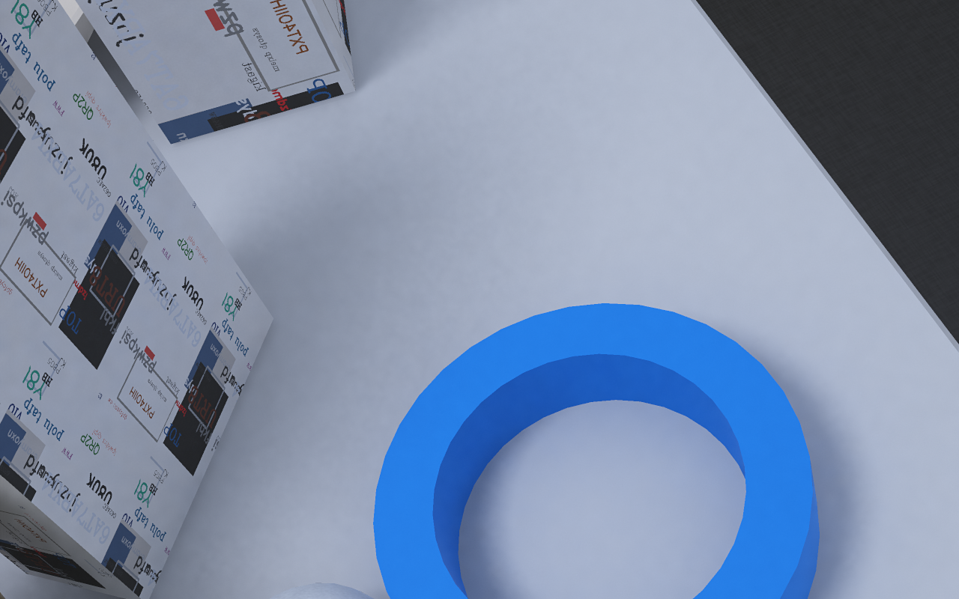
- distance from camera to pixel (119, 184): 366 mm.
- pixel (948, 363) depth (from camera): 382 mm.
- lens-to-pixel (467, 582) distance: 383 mm.
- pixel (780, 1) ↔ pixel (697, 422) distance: 1085 mm.
